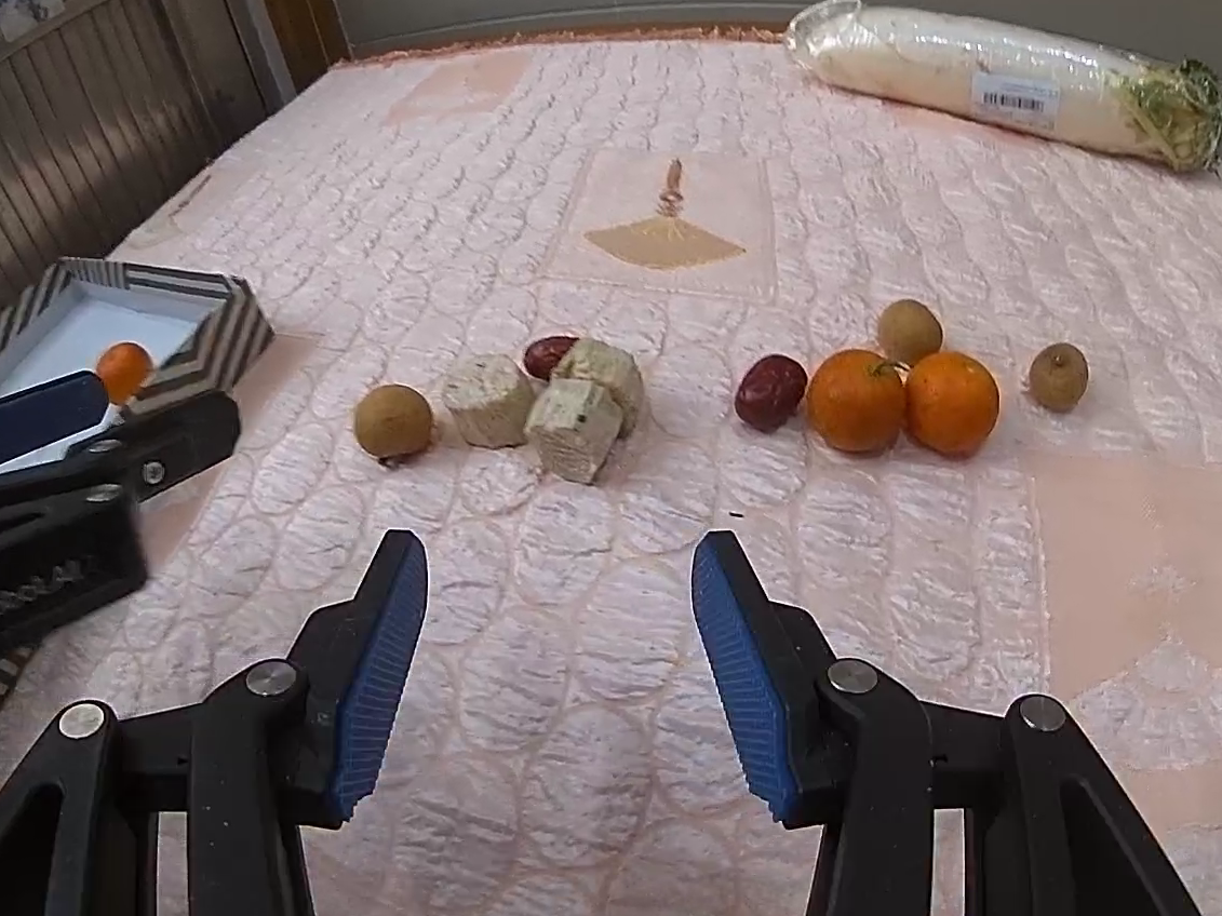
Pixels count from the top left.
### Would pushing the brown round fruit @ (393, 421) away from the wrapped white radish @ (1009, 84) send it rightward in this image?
no

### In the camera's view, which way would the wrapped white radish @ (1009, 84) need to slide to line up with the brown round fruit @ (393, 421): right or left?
left

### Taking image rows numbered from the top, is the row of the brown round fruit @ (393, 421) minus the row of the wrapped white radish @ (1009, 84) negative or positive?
positive

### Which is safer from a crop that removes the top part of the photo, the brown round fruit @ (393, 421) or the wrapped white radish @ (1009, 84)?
the brown round fruit

